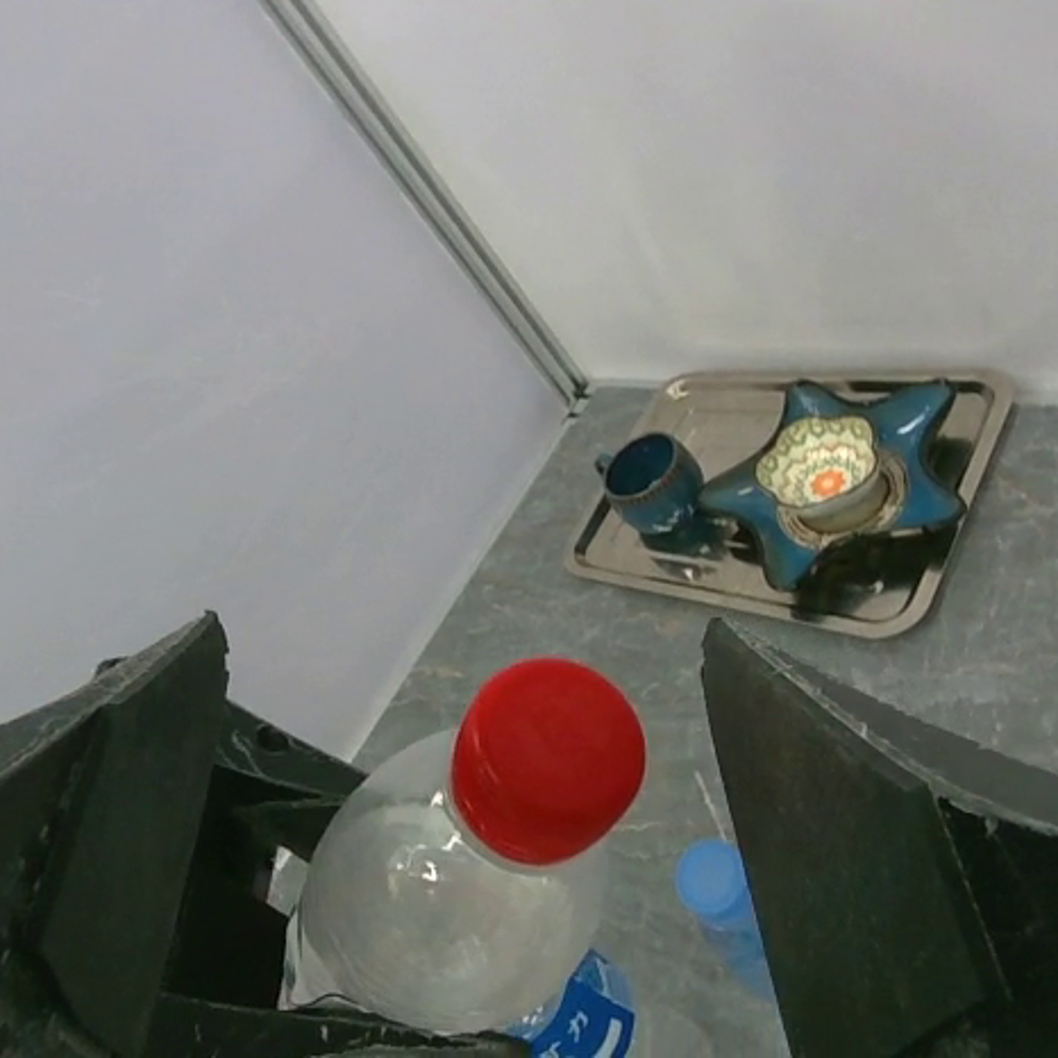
**Tell me how far into the scene the dark blue mug sits, measured from the camera. Use m.**
0.827 m

**Tell me the distance from the viewpoint to the tray. Use m.**
0.666 m

**How wide is the dark blue mug, for grasping purposes? Use m.**
0.085 m

**Please work out how wide the red cap is. Use m.**
0.030 m

**Depth comparison between the blue star-shaped dish and the red cap: which is farther?**
The blue star-shaped dish

